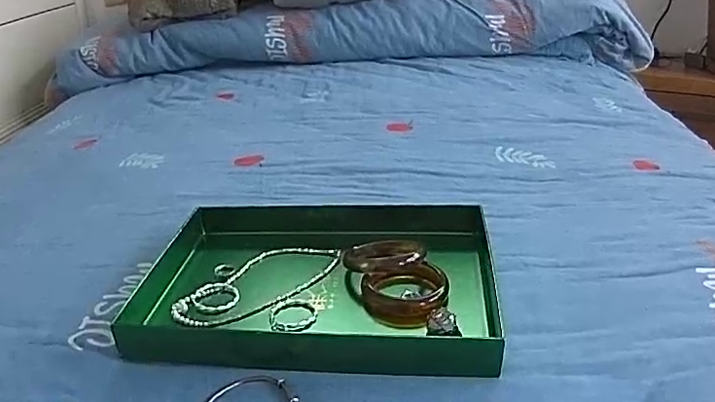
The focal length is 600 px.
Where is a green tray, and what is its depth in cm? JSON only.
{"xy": [343, 341], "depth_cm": 42.0}
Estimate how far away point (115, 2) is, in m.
2.021
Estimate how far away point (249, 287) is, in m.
0.551
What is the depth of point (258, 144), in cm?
91.5
